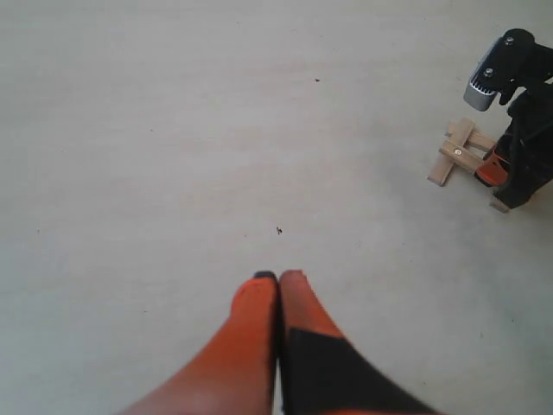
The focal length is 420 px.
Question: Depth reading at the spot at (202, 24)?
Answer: 59.5 cm

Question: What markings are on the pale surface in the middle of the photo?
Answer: A few small dark specks

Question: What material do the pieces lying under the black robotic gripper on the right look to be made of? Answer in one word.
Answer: Wood

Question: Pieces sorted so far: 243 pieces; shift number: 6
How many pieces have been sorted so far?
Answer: 243 pieces

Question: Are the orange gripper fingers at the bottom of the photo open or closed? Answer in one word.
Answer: Closed

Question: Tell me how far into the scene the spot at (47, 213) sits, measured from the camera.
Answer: 39.6 cm

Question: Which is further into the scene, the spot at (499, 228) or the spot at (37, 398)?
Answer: the spot at (499, 228)

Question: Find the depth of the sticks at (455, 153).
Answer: 50.4 cm

